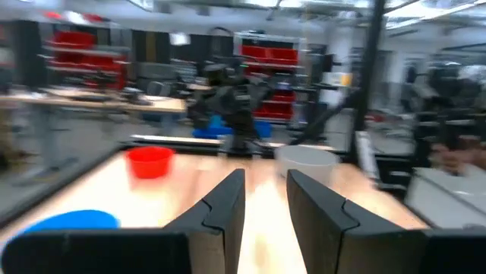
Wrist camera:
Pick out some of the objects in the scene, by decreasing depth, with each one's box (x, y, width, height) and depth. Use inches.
- red storage bin: [241, 46, 28, 16], 185.5 in
- metal shelf rack: [39, 19, 93, 71], 179.3 in
- red storage bin: [83, 56, 38, 16], 175.7 in
- red storage bin: [269, 48, 29, 17], 173.8 in
- red storage bin: [49, 31, 46, 18], 173.0 in
- red storage bin: [50, 52, 34, 16], 171.0 in
- red storage bin: [254, 103, 39, 16], 170.3 in
- metal shelf rack: [234, 32, 71, 91], 169.4 in
- red storage bin: [270, 91, 26, 12], 165.8 in
- white bowl: [275, 145, 64, 41], 23.8 in
- red bowl: [126, 147, 49, 32], 23.6 in
- wooden table: [0, 153, 427, 121], 15.7 in
- blue bin: [23, 210, 96, 23], 14.0 in

